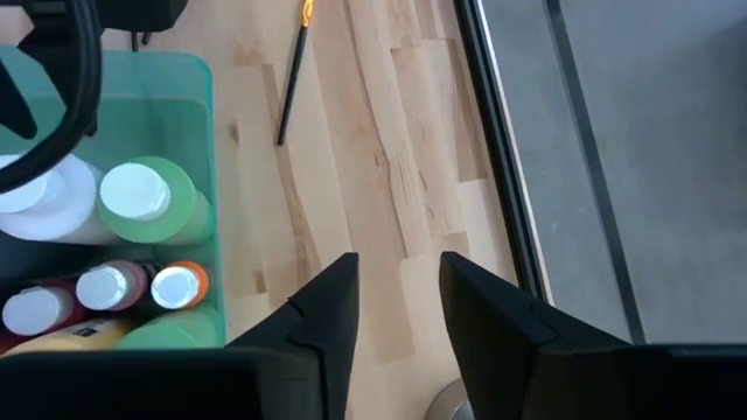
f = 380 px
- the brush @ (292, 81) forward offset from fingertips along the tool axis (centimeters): 30.9
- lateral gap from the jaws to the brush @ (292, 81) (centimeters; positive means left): 9.1
